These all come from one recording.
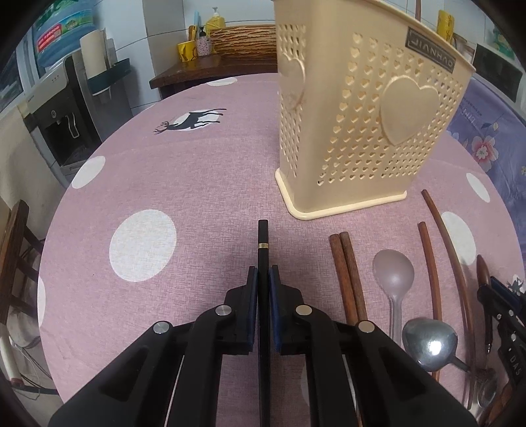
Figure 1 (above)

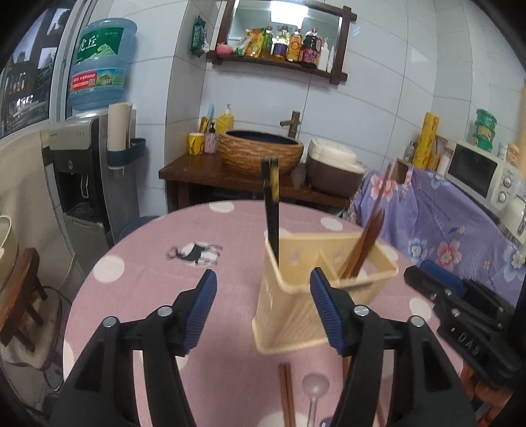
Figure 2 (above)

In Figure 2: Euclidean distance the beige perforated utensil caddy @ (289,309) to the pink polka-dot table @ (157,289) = 0.233 m
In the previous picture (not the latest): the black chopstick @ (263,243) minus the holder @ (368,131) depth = 0.041 m
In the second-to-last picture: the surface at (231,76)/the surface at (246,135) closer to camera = The surface at (246,135)
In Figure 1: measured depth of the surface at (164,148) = 0.221 m
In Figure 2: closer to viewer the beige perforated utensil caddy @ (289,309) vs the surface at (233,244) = The beige perforated utensil caddy @ (289,309)
